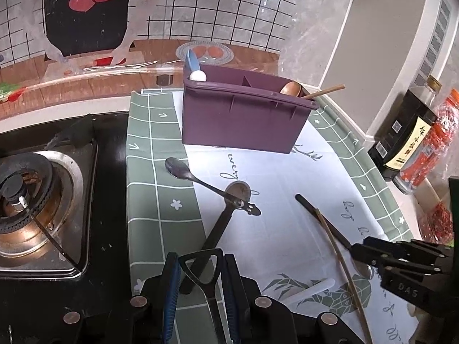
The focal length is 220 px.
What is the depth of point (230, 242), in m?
0.24
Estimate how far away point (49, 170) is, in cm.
21.7
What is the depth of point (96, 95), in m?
0.38
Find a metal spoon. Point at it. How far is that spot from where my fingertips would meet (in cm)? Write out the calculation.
Where the fingertips would meet: pixel (198, 258), depth ≈ 13.1 cm
Metal spoon: pixel (177, 167), depth ≈ 29.0 cm
Forward = object depth - fingertip depth = 29.0 - 13.1 = 15.9 cm
Right of the fingertips ≈ -2.9 cm
Down from the fingertips ≈ -7.8 cm
Total distance = √(forward² + right² + down²) = √(15.9² + (-2.9)² + (-7.8)²) = 17.9 cm
